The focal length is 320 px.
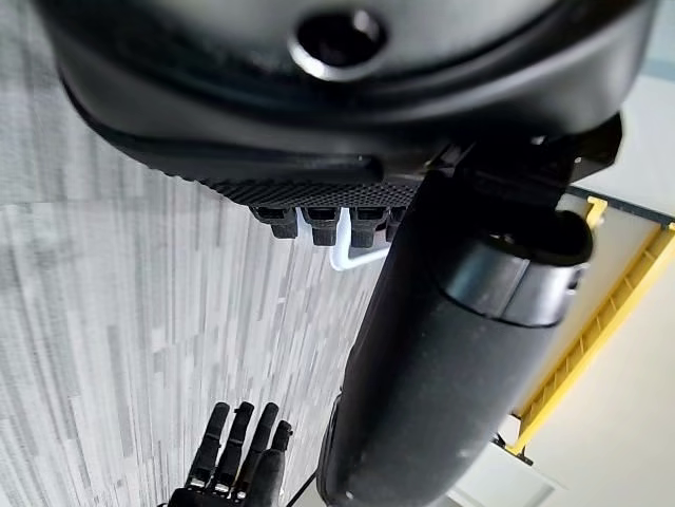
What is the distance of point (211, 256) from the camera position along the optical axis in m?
0.894

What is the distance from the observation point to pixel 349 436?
72 mm

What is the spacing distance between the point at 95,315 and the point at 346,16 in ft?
2.871

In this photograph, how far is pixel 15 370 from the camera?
0.611 m

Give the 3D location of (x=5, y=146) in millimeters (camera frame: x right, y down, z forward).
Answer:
(-526, -183, 475)

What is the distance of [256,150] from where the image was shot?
57mm

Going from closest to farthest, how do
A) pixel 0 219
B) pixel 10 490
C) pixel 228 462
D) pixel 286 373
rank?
1. pixel 228 462
2. pixel 0 219
3. pixel 10 490
4. pixel 286 373

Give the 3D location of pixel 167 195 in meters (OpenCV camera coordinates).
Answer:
(-0.414, -0.159, 0.719)

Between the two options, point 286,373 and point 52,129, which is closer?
point 52,129

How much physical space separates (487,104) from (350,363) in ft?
0.188

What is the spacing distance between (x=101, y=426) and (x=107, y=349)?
0.801ft

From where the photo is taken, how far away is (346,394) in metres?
0.073

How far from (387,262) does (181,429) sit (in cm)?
130.3

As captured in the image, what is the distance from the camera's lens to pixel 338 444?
7.6 cm

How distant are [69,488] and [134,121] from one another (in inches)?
46.97

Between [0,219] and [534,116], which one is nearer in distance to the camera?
[534,116]

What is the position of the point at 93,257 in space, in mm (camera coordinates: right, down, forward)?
(-524, -19, 648)

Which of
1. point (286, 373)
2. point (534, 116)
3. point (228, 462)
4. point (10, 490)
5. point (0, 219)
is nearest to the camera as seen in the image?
point (534, 116)

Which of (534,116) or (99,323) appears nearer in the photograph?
(534,116)

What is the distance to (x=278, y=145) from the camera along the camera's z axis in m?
0.056

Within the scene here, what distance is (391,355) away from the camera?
0.201 ft

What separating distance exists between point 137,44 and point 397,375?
0.221ft

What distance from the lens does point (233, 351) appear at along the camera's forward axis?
1.150 metres
